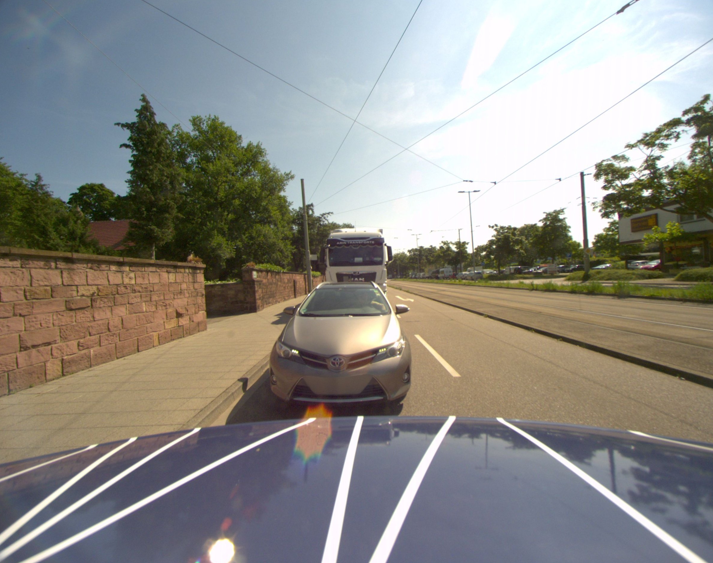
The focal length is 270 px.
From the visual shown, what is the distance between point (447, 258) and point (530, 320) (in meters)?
57.7

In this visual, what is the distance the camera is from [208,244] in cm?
2377

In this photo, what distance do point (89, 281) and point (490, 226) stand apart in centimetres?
5001

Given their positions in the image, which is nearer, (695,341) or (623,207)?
(695,341)

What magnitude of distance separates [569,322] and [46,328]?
1157 centimetres

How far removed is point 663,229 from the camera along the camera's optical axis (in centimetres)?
2504

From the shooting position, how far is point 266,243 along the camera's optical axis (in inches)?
1161

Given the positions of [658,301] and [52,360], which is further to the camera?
[658,301]

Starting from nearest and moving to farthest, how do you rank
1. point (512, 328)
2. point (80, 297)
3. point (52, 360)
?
point (52, 360) < point (80, 297) < point (512, 328)

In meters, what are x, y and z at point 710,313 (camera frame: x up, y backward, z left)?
(-0.96, -7.86, -10.49)

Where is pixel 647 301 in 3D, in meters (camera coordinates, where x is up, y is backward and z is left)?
(-0.80, -10.41, -11.38)

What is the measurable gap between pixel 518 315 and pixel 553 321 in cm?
139

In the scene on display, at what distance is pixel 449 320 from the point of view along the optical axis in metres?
9.90

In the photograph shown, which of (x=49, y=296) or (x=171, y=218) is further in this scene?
(x=171, y=218)

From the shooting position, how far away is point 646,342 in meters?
5.61

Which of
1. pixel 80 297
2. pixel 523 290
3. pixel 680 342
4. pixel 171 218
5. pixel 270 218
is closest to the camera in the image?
pixel 80 297

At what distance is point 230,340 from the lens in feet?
24.0

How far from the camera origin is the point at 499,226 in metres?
45.4

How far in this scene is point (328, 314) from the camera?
5.18m

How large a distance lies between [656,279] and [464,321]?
21.7 m

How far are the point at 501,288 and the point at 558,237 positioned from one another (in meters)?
24.5

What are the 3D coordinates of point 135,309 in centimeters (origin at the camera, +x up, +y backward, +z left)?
(-59, -570, 457)

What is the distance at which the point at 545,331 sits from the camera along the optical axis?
7.12 m
